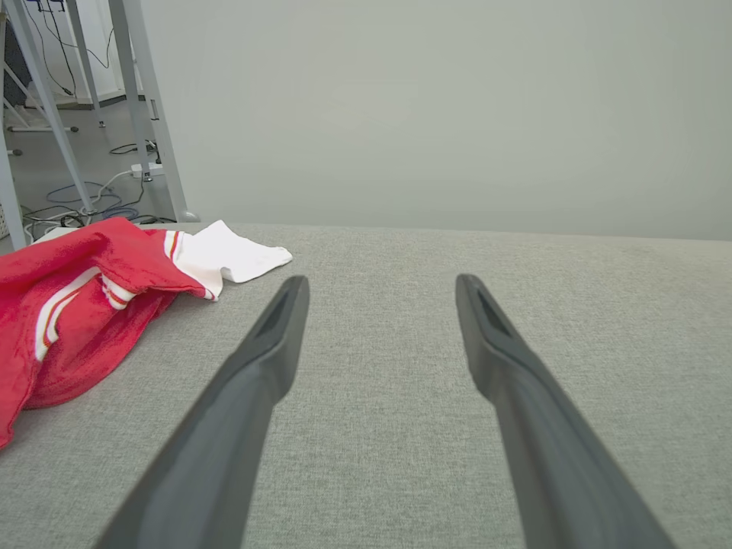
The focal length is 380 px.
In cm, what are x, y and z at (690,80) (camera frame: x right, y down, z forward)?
(48.9, -29.2, 52.6)

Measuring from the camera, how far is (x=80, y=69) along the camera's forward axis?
213.3cm

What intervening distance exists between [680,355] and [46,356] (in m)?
0.455

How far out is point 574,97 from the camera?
1.820ft

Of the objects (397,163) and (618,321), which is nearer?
(618,321)

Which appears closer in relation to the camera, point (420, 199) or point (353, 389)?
point (353, 389)

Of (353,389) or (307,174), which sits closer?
(353,389)

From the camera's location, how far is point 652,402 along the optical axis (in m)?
0.253

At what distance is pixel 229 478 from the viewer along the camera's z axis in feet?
0.204

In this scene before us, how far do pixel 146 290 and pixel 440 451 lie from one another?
248 millimetres

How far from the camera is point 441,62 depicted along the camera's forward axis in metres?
0.545

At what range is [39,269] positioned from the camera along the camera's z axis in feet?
0.863

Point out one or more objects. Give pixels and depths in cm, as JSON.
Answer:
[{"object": "garment", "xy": [18, 328], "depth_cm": 23.7}]

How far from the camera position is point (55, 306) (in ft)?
0.821

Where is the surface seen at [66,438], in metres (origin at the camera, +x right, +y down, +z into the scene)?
(-0.183, 0.101, 0.223)

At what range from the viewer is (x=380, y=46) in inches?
21.25

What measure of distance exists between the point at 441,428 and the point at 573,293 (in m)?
0.208

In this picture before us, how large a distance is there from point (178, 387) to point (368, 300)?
6.34 inches
